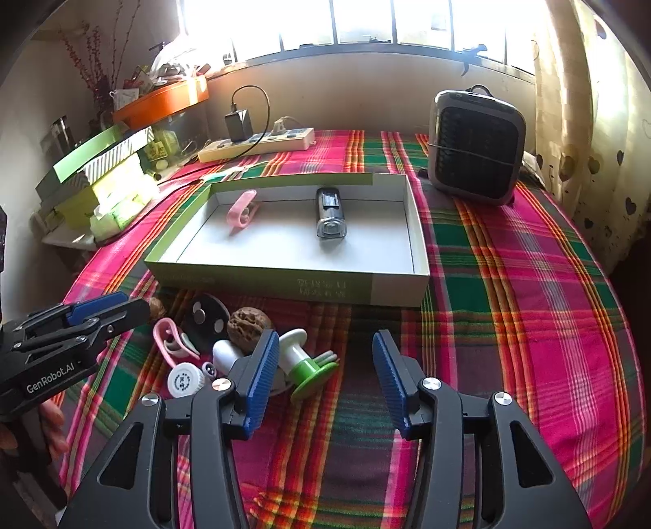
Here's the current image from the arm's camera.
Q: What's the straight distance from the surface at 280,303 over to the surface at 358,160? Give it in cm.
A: 28.4
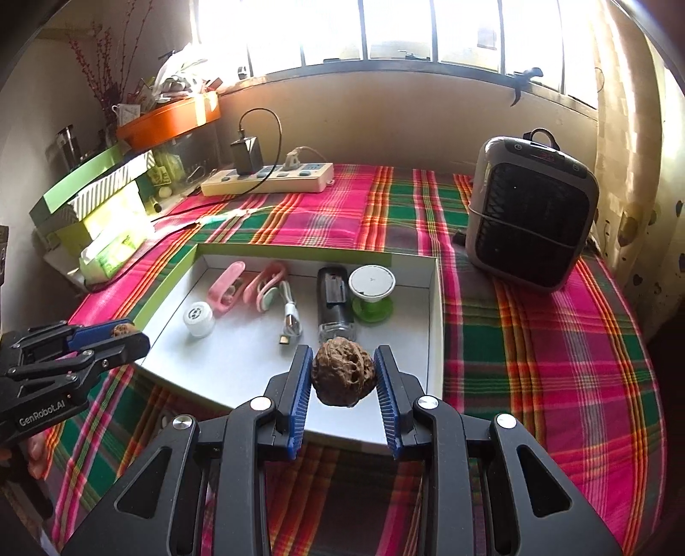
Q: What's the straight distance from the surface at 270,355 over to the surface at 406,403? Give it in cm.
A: 13.4
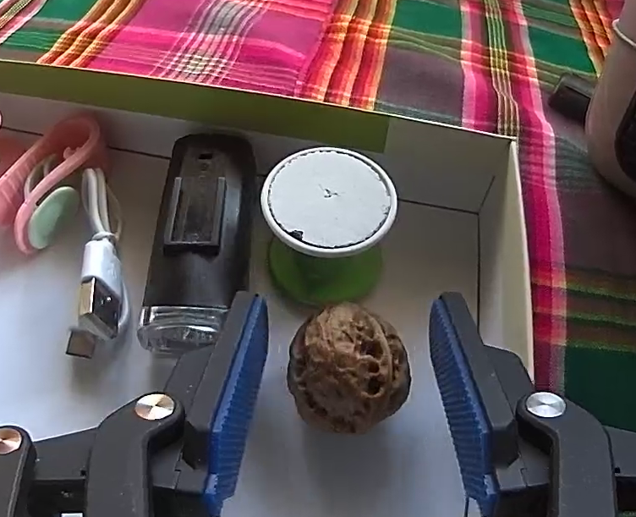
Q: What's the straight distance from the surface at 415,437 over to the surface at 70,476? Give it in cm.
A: 8.6
